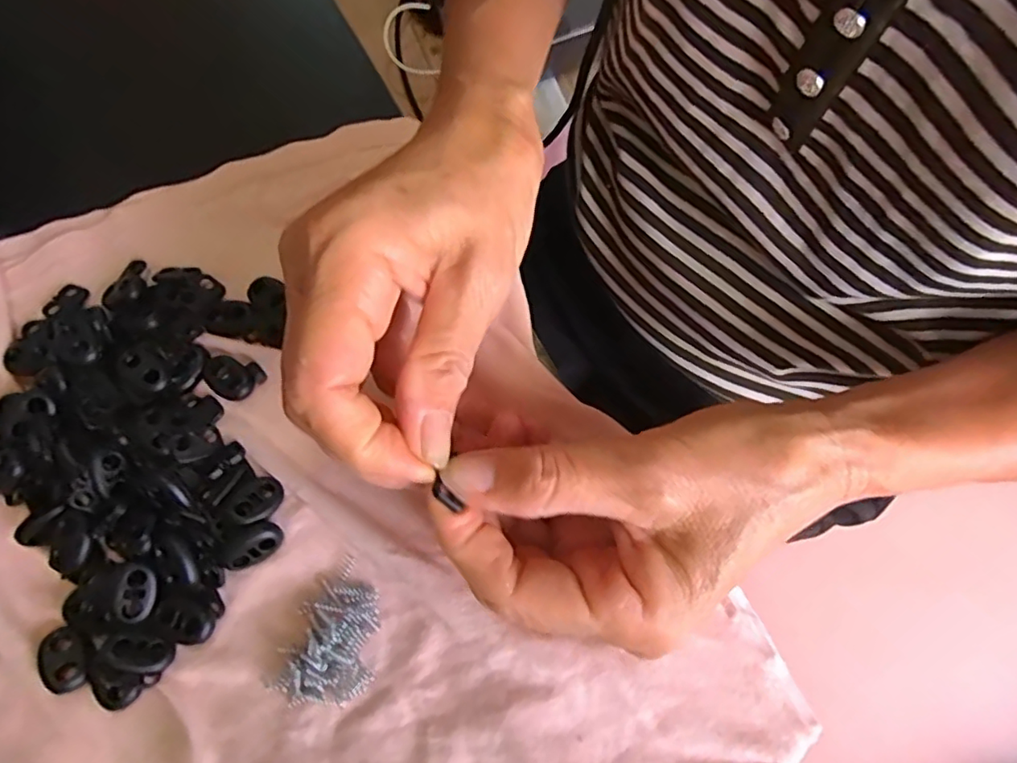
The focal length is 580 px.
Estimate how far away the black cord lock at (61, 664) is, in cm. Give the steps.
Edges: (61, 626), (61, 694)
Real size ≈ 2.4 cm
Apparent size = 694 - 626 = 68 px
Depth = focal length * real size / apparent size = 580 * 2.4 / 68 = 20.5 cm
